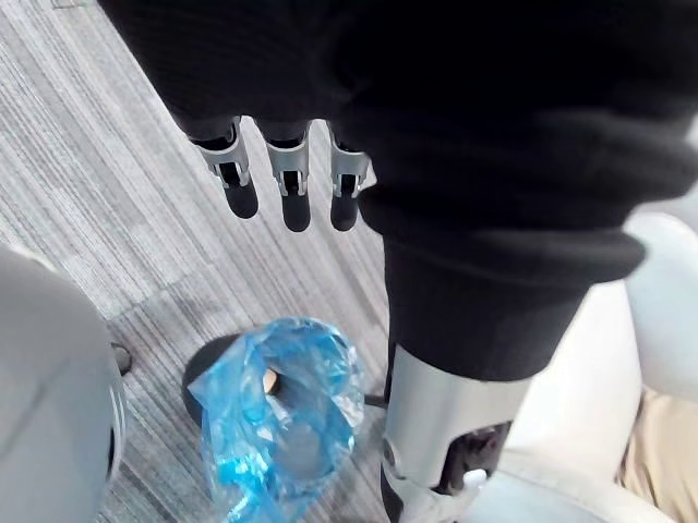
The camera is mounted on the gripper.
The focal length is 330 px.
Point 510,392 appears at a camera distance of 3.3 inches.
Point 368,300 is farther from the camera than point 164,394 by 11.3 inches.
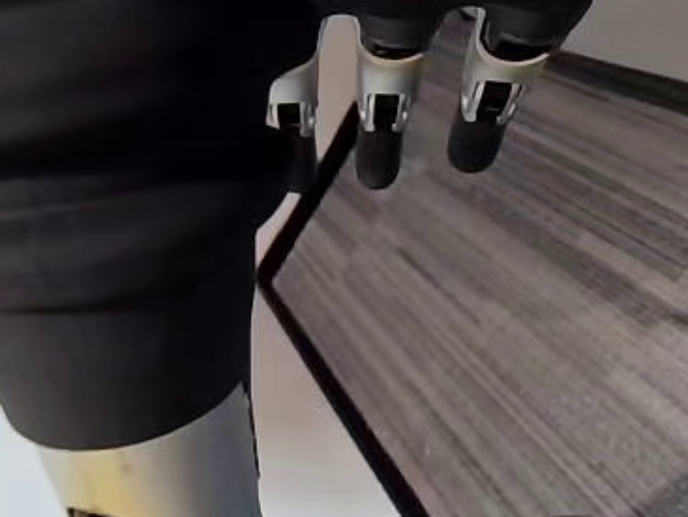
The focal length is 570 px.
Point 634,319 appears at a camera distance of 26.1 inches.
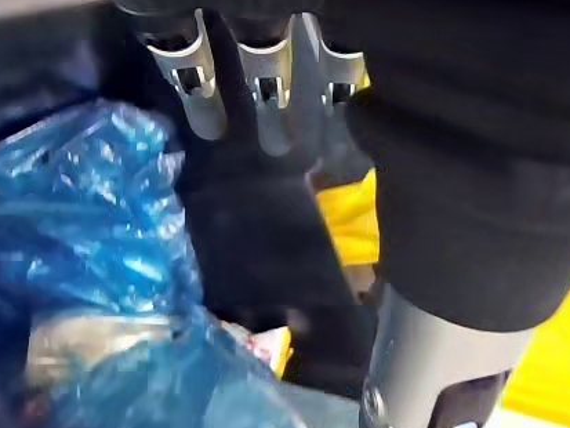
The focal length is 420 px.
Point 468,90 appears at a camera distance of 2.2 inches.
